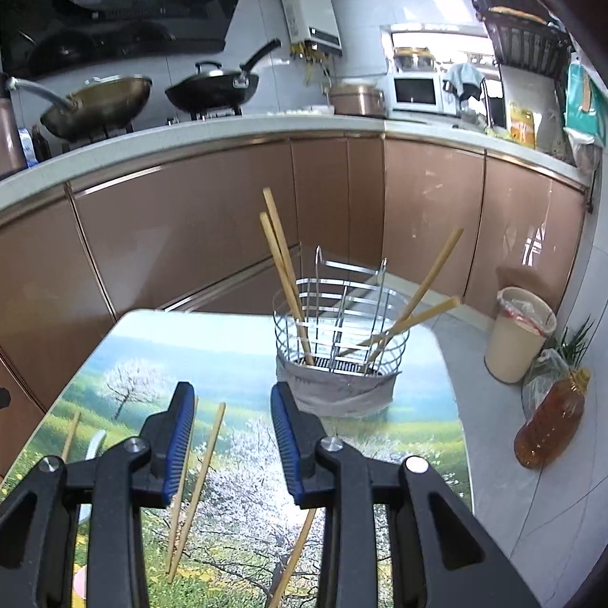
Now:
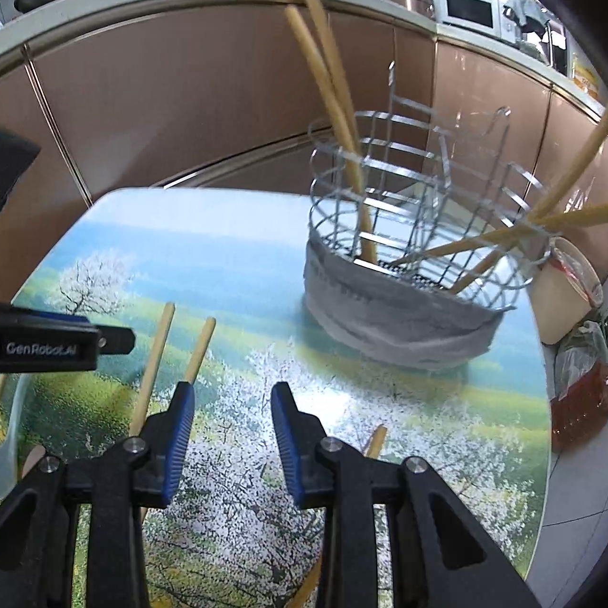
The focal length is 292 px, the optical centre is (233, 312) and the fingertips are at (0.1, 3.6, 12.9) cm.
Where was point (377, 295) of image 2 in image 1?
[313, 380]
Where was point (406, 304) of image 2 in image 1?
[329, 382]
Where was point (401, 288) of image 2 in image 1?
[324, 375]
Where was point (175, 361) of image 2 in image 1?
[202, 429]
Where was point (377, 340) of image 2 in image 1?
[317, 404]
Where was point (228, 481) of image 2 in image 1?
[242, 490]
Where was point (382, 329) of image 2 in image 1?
[319, 397]
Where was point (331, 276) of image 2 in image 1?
[289, 373]
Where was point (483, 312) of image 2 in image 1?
[375, 378]
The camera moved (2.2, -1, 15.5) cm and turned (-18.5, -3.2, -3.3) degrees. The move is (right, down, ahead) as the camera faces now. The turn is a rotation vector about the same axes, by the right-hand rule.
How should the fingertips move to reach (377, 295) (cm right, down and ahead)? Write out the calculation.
In image 1: (313, 380)
Lens distortion: too large to triangulate
Depth by eye ≈ 14.6 cm
Right of the camera ≈ 7.9 cm
Down from the camera ≈ -0.9 cm
From the fingertips = (right, down, depth) − fingertips = (7.9, -0.9, 14.6) − (0.1, 3.6, 12.9) = (7.8, -4.5, 1.7) cm
Between the fingers? no
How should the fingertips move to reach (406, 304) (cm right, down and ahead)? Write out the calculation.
In image 1: (329, 382)
Lens distortion: too large to triangulate
Depth by eye ≈ 13.6 cm
Right of the camera ≈ 9.3 cm
Down from the camera ≈ -0.4 cm
From the fingertips = (right, down, depth) − fingertips = (9.3, -0.4, 13.6) − (0.1, 3.6, 12.9) = (9.2, -4.0, 0.7) cm
Between the fingers? no
